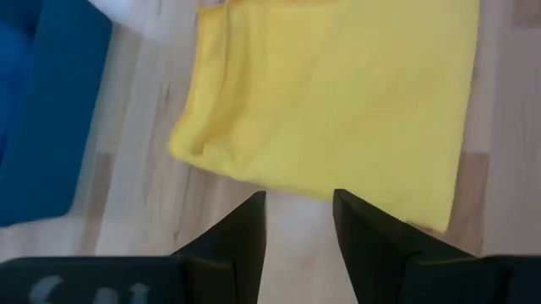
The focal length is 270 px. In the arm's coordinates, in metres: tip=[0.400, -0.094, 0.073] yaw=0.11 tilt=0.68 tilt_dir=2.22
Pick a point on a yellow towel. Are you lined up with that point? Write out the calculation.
Yellow towel: at (325, 109)
Going straight down, the gripper lands at: (334, 207)
Error right in the picture: about -0.002 m
Error up in the picture: about 0.068 m
Picture right, in the arm's axes = (cos(yaw), sin(yaw)) = (cos(0.11), sin(0.11)) = (0.994, 0.110)
Picture up, in the arm's axes = (-sin(yaw), cos(yaw)) = (-0.110, 0.994)
Move = error right * picture right + error up * picture up = -0.002 * (0.994, 0.110) + 0.068 * (-0.110, 0.994) = (-0.009, 0.067) m
Goal = tip + move = (0.400, -0.094) + (-0.009, 0.067) = (0.391, -0.027) m
Distance to move = sqrt((-0.009)^2 + 0.067^2) = 0.068 m
Lined up (within 0.02 m)? 0.068 >= 0.02, so no
